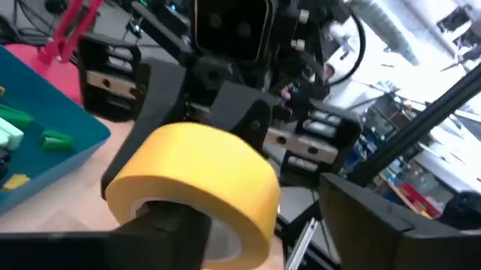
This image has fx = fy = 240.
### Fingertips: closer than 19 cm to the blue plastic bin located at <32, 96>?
No

